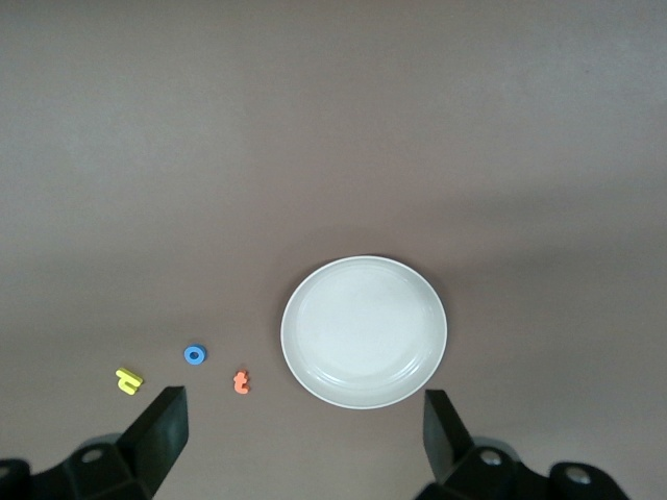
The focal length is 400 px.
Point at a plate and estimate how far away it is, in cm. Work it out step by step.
Pixel: (365, 327)
Endpoints: (281, 332), (446, 332)
Span in pixels = 446 − 281 = 165 px
True span ≈ 19.7 cm
Distance from the camera = focal length × true span ÷ span in pixels = 400 × 19.7 ÷ 165 = 47.8 cm
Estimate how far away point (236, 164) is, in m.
0.456
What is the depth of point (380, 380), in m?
0.513
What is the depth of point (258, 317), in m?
0.500
